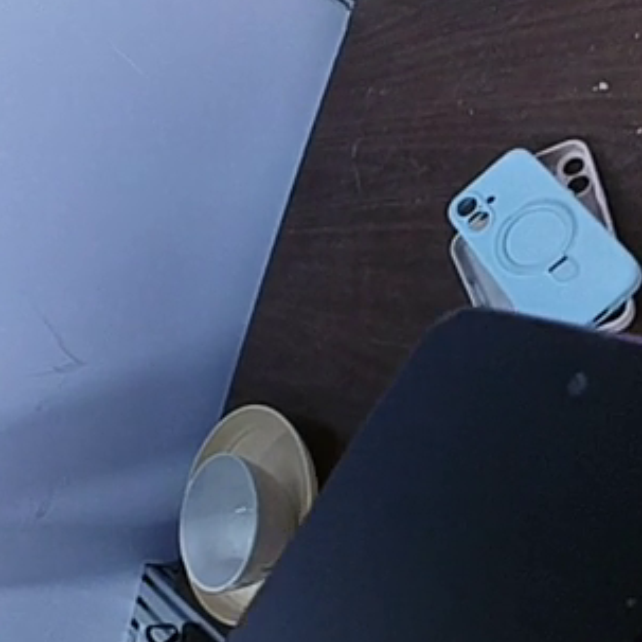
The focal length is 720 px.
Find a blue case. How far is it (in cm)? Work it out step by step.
Pixel: (558, 263)
Edges: (502, 286), (582, 206)
Apparent size = √((582 - 502)² + (286 - 206)²) = 113 px
Real size ≈ 7.3 cm
Depth = focal length × real size / apparent size = 720 × 7.3 / 113 = 46.5 cm
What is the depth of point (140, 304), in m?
0.73
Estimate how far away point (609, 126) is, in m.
0.47
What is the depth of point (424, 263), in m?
0.57
